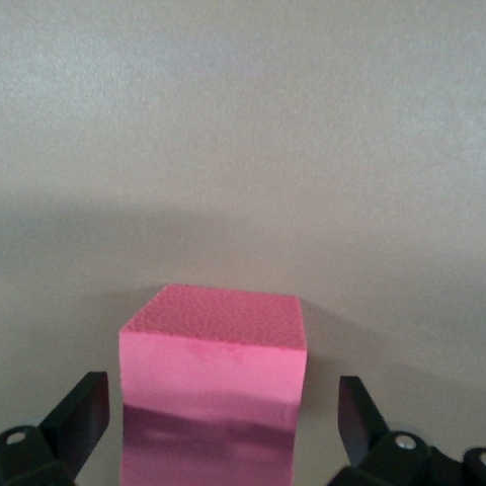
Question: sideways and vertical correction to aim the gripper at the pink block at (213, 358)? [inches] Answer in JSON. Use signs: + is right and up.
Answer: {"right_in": 0.0, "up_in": 1.2}

